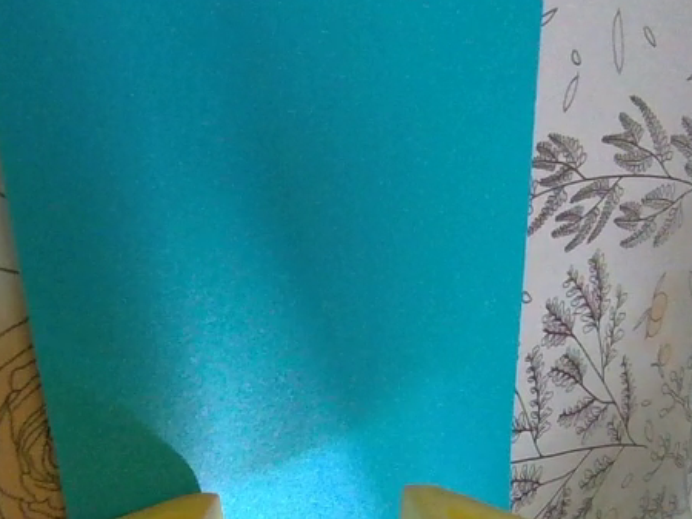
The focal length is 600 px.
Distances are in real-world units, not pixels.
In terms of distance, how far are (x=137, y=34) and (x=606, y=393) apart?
0.504 feet

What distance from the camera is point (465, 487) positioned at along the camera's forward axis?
13.2cm

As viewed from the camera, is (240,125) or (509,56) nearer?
(240,125)

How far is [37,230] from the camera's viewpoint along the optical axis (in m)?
0.066

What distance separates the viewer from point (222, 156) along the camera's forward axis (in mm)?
80

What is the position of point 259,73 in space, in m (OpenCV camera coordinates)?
(-0.012, -0.025, 0.081)

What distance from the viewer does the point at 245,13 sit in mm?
78

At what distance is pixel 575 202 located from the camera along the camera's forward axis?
5.52 inches

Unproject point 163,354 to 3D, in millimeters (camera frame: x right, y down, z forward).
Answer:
(-25, 13, 79)

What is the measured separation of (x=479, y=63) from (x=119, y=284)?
7.3cm

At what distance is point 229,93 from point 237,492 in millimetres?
60

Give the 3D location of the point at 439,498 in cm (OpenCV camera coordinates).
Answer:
(1.3, 3.4, 8.4)

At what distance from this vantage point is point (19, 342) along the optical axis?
0.068 m

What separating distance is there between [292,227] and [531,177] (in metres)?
0.060

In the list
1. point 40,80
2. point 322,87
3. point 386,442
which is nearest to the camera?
point 40,80

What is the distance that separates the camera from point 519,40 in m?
0.115

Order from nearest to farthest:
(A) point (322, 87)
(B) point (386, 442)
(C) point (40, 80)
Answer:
1. (C) point (40, 80)
2. (A) point (322, 87)
3. (B) point (386, 442)

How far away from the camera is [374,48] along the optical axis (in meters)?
0.093

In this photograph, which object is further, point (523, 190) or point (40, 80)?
point (523, 190)

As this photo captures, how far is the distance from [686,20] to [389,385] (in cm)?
12.0

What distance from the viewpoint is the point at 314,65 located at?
3.40 inches

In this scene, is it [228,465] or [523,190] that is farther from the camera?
[523,190]

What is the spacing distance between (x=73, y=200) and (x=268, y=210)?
0.027 meters
